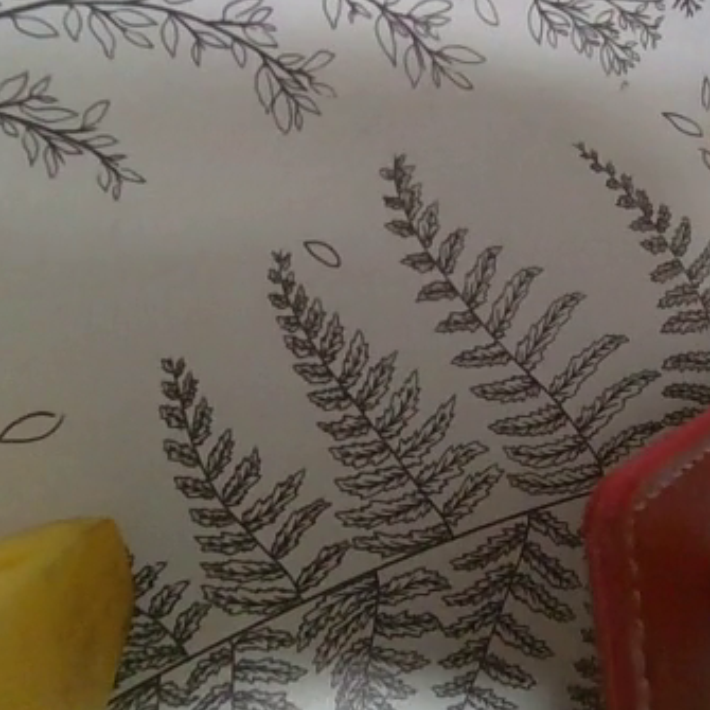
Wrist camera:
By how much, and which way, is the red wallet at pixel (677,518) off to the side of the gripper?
Estimate: 2.5 centimetres right.

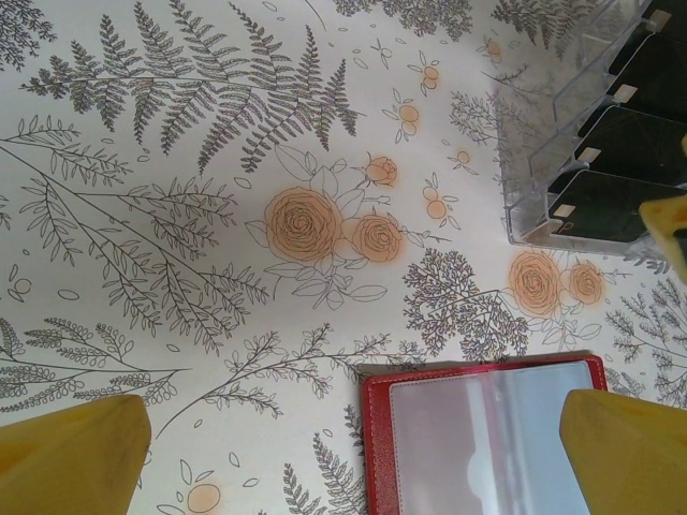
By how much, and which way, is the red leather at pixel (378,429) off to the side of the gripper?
Estimate: 1.3 centimetres right.

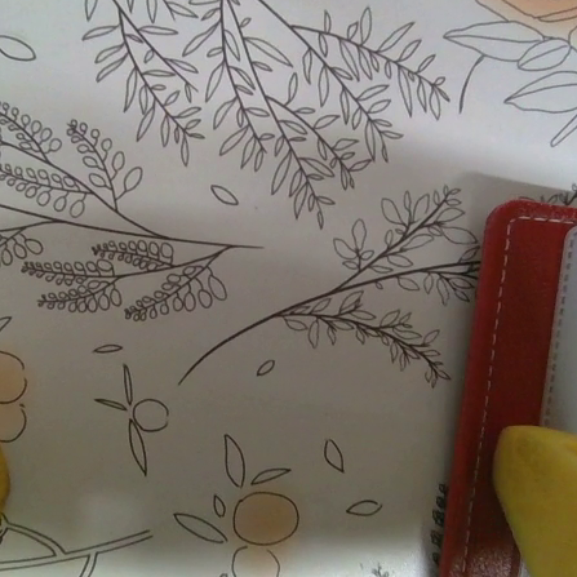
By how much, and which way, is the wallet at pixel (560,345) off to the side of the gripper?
Estimate: 5.9 centimetres right.

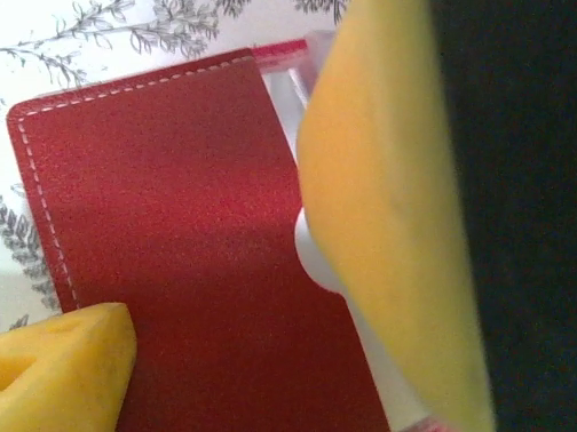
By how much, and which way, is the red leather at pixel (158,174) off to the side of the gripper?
Estimate: 2.9 centimetres left.

